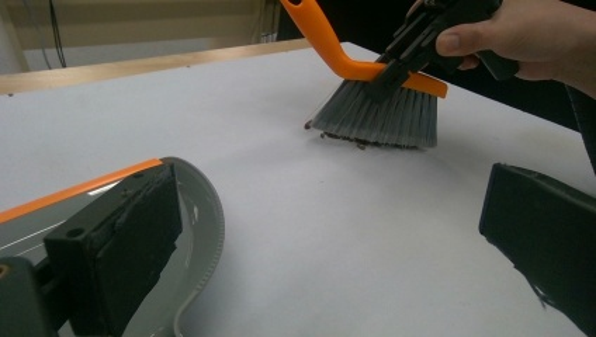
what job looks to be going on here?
someone seems to be sweeping up bits of debris from a white table.
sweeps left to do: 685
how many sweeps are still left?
685 sweeps
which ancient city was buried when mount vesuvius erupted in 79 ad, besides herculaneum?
pompeii
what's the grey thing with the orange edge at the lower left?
it looks like a dustpan.
Compute the depth of the point at (409,104) in camera coordinates. Give it in millimetres. Number only.
319
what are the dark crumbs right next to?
the brush bristles
